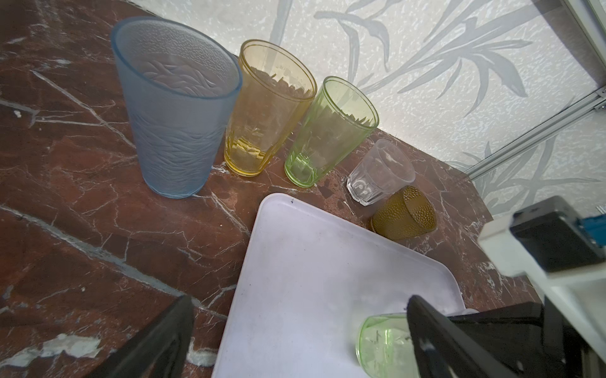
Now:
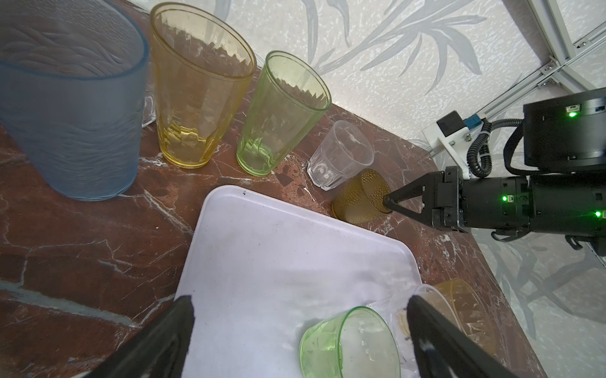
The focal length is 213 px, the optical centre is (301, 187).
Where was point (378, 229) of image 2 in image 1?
[416, 248]
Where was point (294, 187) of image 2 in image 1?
[334, 200]
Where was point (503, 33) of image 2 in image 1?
[552, 56]
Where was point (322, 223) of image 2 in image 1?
[361, 236]
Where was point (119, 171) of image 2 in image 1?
[200, 174]
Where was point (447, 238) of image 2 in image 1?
[491, 266]
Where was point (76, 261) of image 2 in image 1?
[161, 246]
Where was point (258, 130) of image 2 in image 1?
[308, 146]
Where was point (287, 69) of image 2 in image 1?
[338, 92]
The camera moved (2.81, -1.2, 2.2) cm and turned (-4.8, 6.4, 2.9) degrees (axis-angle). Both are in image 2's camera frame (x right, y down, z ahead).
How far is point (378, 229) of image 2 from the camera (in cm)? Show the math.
In image 1: (416, 248)
Lens distortion: small
Corrected for the turn = (416, 248) rotated by (4.8, -6.4, -2.9) degrees = (387, 222)
Disparity in x = 387 - 378 = 9 px, too small to triangulate
Depth ≈ 41.3 cm
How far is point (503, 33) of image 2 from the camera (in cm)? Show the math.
In image 1: (552, 56)
Lens distortion: small, but non-square pixels can throw off triangulation
Depth ≈ 52.1 cm
